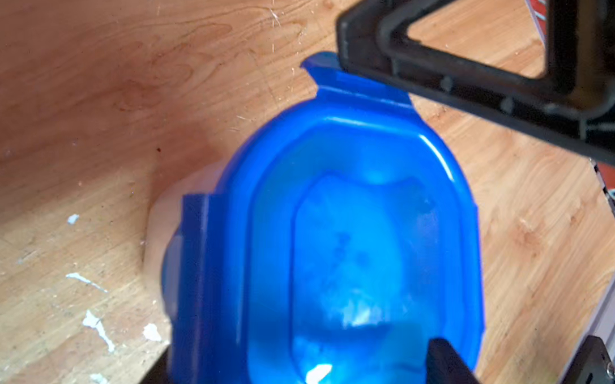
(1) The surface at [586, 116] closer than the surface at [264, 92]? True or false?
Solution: True.
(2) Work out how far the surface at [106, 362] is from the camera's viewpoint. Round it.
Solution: Approx. 20 cm.
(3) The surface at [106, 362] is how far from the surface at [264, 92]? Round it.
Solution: Approx. 16 cm.
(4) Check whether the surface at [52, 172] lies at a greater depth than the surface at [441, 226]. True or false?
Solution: True.
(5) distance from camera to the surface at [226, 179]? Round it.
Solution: Approx. 9 cm.
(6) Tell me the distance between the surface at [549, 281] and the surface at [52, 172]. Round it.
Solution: Approx. 42 cm.
